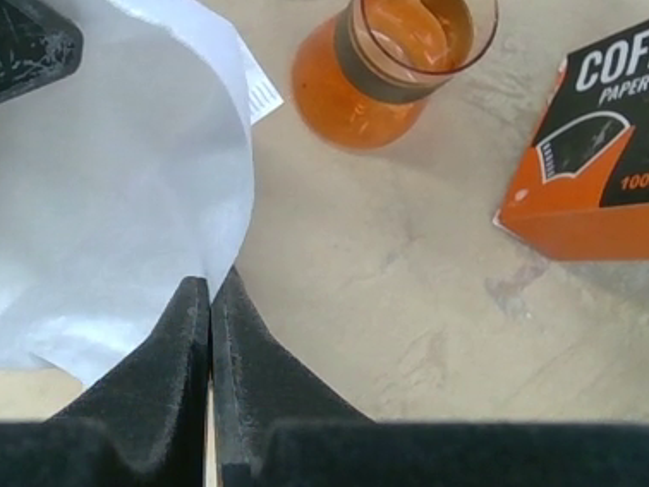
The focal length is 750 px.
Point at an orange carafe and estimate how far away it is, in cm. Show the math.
Pixel: (388, 48)
Edge pixels: (347, 9), (440, 83)
Span in the image = sqrt((440 - 347)^2 + (83 - 9)^2) = 119 px
Real span: about 6.0 cm
Distance from the camera = focal length * real span / span in the image = 750 * 6.0 / 119 = 37.8 cm
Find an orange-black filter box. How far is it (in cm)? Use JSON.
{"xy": [646, 177], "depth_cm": 37.6}
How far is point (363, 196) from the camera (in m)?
0.49
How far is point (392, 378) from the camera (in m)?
0.47
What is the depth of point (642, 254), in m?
0.41
